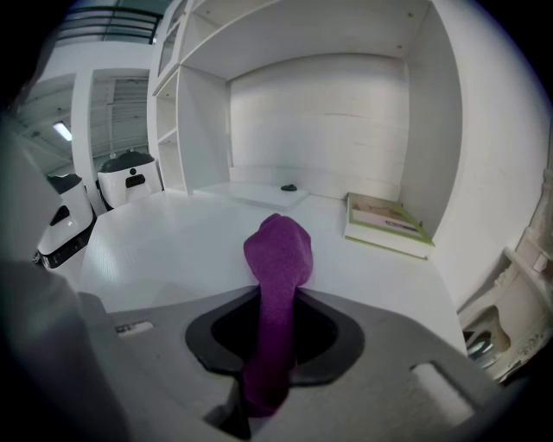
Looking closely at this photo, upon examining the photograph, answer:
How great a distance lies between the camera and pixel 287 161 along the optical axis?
0.455 meters

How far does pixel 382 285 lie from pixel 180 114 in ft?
2.145

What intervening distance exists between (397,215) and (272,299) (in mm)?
304

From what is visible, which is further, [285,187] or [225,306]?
[285,187]

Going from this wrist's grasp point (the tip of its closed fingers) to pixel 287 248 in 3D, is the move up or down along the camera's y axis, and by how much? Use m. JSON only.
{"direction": "up", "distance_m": 0.032}

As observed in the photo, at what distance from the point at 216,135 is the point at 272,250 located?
0.582m

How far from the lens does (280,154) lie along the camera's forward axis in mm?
455

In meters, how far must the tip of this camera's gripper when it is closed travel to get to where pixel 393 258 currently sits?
0.187

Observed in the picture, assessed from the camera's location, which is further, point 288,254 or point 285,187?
point 285,187

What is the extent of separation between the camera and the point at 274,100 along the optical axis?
1.240 feet

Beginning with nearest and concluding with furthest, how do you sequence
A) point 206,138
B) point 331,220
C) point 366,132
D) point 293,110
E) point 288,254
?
point 288,254, point 331,220, point 366,132, point 293,110, point 206,138

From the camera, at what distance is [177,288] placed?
4.53 inches

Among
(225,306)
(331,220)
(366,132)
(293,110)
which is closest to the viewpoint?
(225,306)

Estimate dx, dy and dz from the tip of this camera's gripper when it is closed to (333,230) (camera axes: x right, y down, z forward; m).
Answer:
(0.107, -0.036, 0.121)

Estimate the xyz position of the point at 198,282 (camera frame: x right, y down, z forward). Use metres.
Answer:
(-0.091, 0.069, 0.127)

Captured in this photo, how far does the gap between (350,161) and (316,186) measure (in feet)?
0.450

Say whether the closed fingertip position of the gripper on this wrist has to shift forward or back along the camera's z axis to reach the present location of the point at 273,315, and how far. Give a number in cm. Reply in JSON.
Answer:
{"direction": "back", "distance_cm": 2.4}

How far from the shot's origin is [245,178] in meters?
0.551

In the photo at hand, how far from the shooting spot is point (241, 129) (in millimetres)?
487

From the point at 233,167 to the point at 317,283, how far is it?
0.587 metres

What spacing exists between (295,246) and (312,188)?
1.215ft

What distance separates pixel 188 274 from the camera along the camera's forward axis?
0.136 m

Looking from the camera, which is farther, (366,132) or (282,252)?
(366,132)

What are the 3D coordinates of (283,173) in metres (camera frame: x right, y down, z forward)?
(0.019, -0.175, 0.466)

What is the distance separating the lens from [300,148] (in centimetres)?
41.4

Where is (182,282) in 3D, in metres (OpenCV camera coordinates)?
(-0.110, 0.071, 0.123)

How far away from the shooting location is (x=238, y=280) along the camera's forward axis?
135 millimetres
